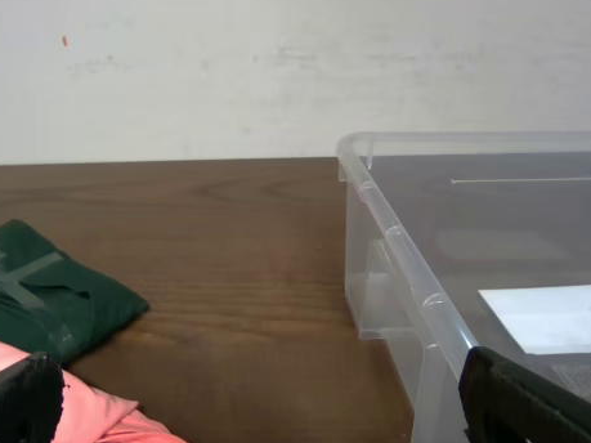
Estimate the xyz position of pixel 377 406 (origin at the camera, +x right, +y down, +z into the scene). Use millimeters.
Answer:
(53, 122, 281)

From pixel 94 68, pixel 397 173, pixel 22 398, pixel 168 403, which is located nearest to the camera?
pixel 22 398

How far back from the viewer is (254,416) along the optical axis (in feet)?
0.876

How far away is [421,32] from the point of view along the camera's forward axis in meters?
0.547

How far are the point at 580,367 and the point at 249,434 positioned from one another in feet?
0.775

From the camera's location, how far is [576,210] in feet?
1.255

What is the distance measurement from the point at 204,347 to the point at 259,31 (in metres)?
0.384

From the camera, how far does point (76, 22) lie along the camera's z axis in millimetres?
486

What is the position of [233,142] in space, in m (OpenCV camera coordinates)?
(-0.089, -0.112, 0.590)

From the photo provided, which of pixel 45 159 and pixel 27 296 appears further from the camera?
pixel 45 159

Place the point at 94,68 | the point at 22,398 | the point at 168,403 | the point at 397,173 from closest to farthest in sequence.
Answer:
the point at 22,398
the point at 168,403
the point at 397,173
the point at 94,68

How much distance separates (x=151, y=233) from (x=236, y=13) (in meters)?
0.282

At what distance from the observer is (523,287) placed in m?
0.381

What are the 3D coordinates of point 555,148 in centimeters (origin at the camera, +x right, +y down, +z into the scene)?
(20.2, -5.7, 34.8)

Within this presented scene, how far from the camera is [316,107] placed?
1.889 ft

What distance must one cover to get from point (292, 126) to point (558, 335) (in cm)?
38.9

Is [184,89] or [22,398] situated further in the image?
[184,89]

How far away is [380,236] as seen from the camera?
0.220m

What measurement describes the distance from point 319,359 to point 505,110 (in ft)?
1.605

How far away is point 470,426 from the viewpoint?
95 millimetres

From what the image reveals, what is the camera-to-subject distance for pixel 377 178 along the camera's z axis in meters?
0.339

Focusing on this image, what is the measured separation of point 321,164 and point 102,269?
1.128 ft
